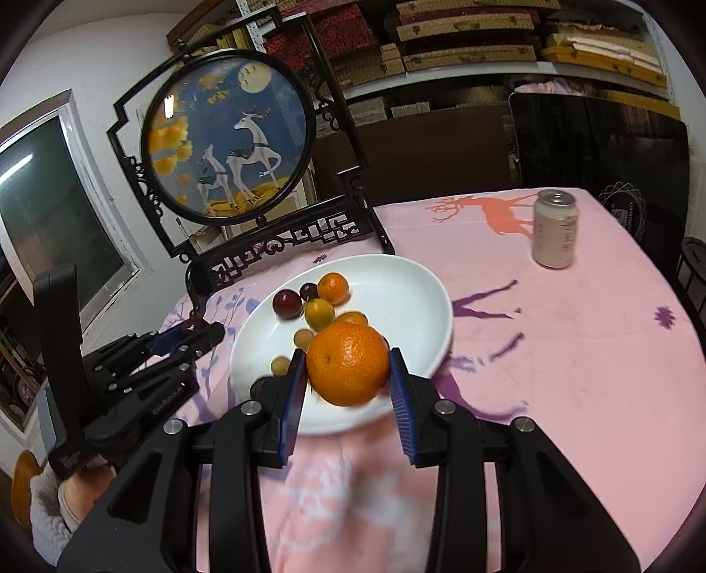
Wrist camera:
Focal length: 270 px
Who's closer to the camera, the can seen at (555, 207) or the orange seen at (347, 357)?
The orange, I think.

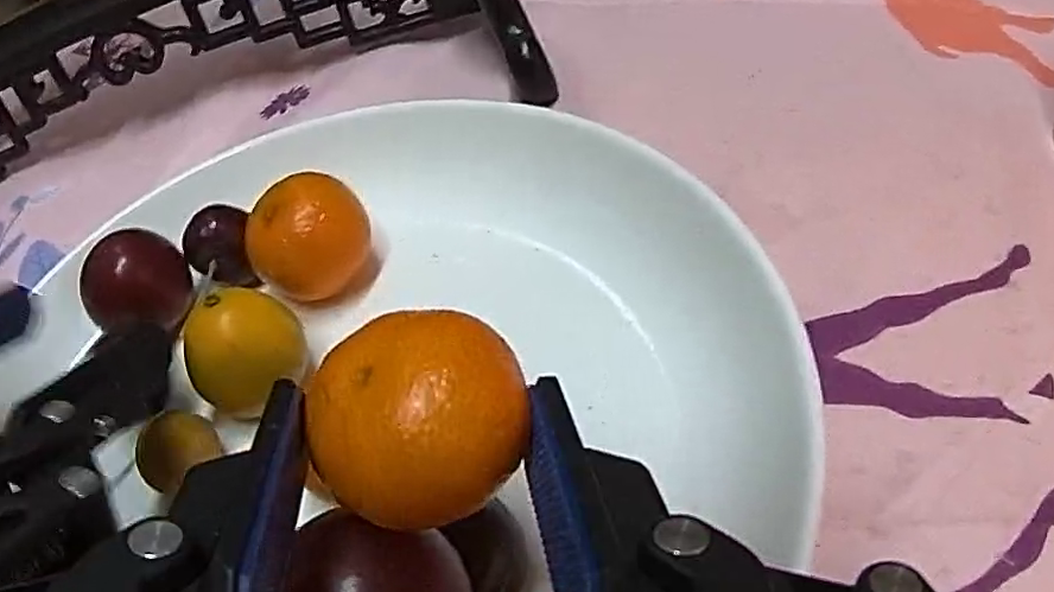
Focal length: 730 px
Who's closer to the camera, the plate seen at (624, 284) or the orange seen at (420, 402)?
The orange, I think.

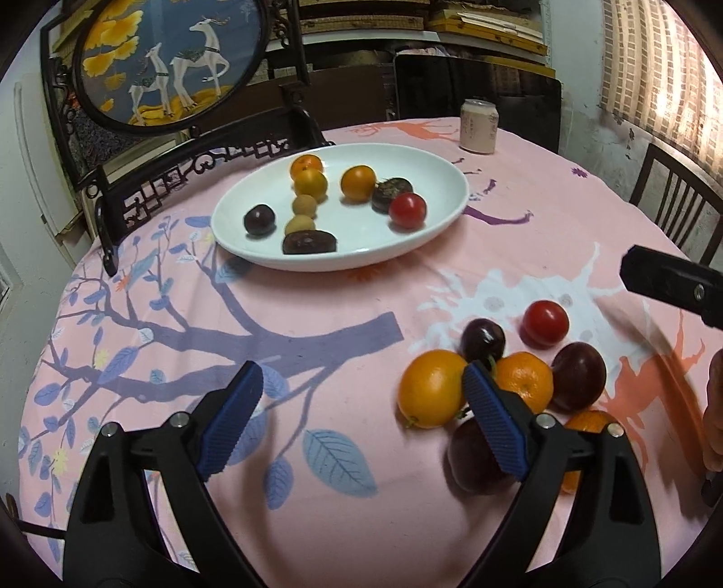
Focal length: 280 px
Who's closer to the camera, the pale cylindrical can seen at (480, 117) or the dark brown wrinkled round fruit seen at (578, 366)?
The dark brown wrinkled round fruit, I think.

